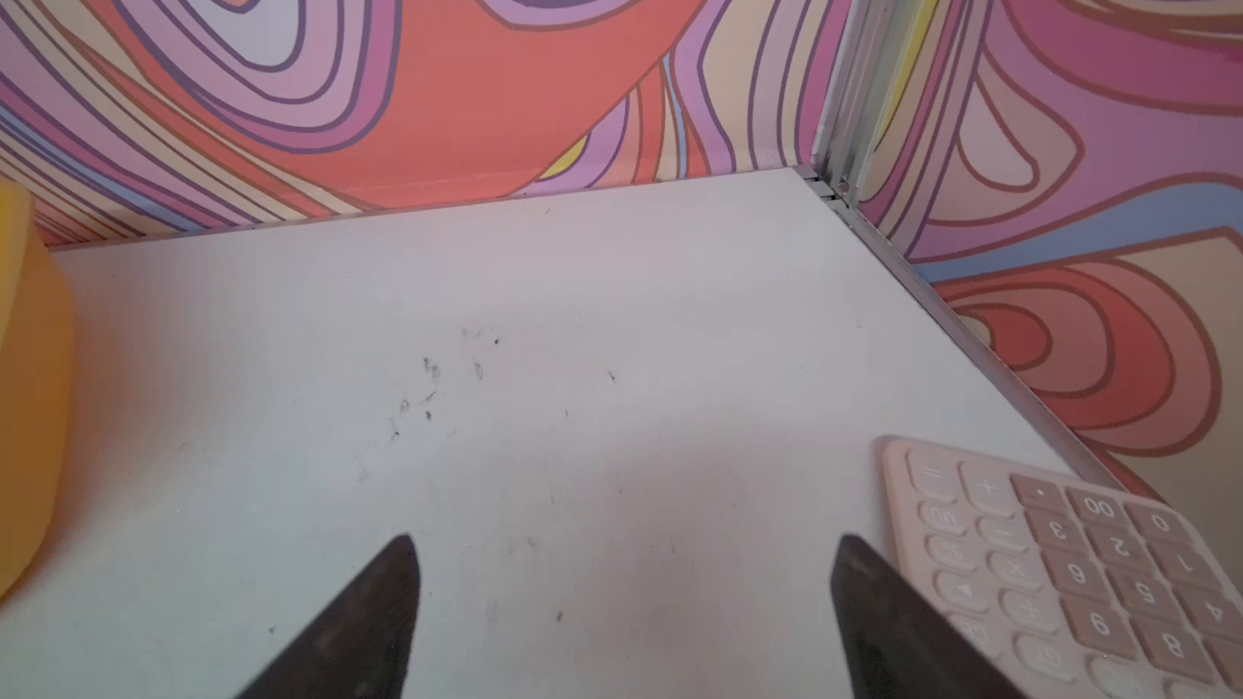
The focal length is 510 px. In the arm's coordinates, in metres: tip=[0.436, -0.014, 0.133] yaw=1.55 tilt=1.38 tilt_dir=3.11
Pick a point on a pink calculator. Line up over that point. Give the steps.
Pink calculator: pixel (1089, 570)
Spot straight below the gripper: below the picture
Offset right in the picture ≈ 0.178 m
Offset up in the picture ≈ 0.047 m
Picture right, in the arm's axes = (cos(yaw), sin(yaw)) = (cos(1.55), sin(1.55)) = (0.021, 1.000)
Picture up, in the arm's axes = (-sin(yaw), cos(yaw)) = (-1.000, 0.021)
Move = offset right × picture right + offset up × picture up = 0.178 × (0.021, 1.000) + 0.047 × (-1.000, 0.021) = (-0.043, 0.179) m
Target = tip + move = (0.436, -0.014) + (-0.043, 0.179) = (0.393, 0.165) m
Length of the move = √((-0.043)² + 0.179²) = 0.184 m
Lined up before the move (within 0.02 m)? 0.184 ≥ 0.02, so no
